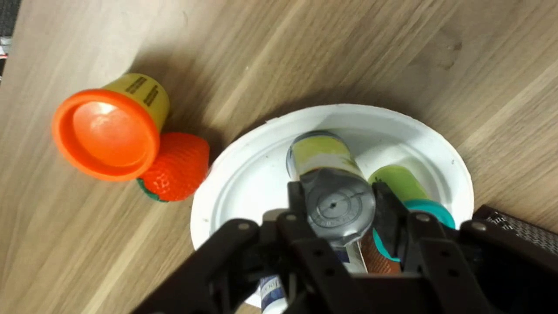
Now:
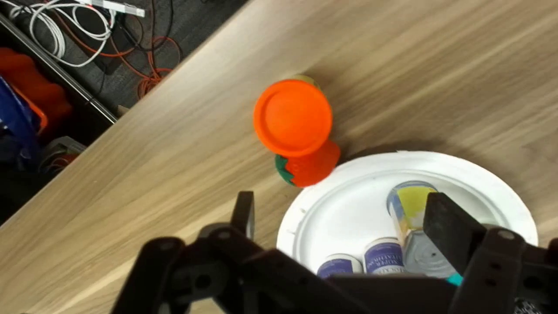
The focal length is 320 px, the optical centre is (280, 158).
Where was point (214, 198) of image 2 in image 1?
[120, 233]
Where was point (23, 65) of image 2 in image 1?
out of view
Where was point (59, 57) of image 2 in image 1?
out of view
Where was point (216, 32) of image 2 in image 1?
[7, 60]
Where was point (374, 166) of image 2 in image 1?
[253, 147]
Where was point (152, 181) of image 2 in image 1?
[49, 240]
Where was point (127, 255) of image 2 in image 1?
out of view
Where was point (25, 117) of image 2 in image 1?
out of view
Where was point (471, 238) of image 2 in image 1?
on the gripper
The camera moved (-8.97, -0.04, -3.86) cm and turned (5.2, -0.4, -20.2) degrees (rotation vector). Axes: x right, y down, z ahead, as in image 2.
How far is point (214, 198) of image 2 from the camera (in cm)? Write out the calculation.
In image 1: (120, 233)
Lens distortion: small
Corrected for the turn = (120, 233) rotated by (-5.2, 0.4, 20.2) degrees = (99, 202)
Parallax in x = 99 - 214 = -115 px
Pixels from centre = 99 - 280 = -181 px
Depth = (focal length * move right - pixels from centre * move ahead) / parallax = (320 * (-8.97) - (-181) * (-3.86)) / (-115) = (-2870.4 - 698.66) / (-115) = -3569.06 / (-115) = 31.0 cm
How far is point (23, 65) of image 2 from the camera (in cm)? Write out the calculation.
In image 1: out of view, so can't triangulate
Estimated depth: about 126.1 cm
